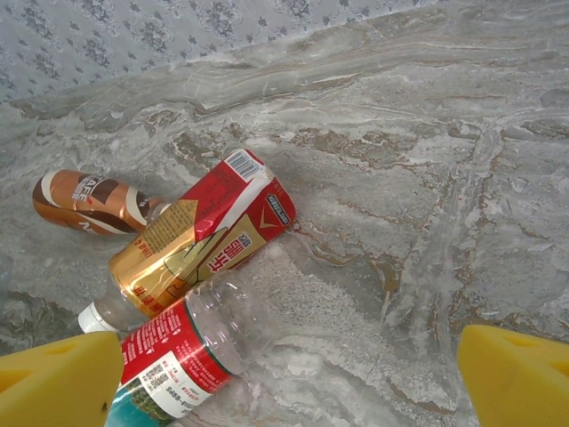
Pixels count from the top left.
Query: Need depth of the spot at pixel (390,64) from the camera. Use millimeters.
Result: 377 millimeters
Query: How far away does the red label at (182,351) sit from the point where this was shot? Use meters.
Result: 0.205 meters
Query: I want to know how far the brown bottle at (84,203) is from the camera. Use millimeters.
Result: 322 millimeters
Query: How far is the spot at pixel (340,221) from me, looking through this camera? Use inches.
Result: 11.4 inches
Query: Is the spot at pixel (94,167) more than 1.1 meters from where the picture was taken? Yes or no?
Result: no
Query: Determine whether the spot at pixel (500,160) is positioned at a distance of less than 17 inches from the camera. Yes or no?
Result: yes
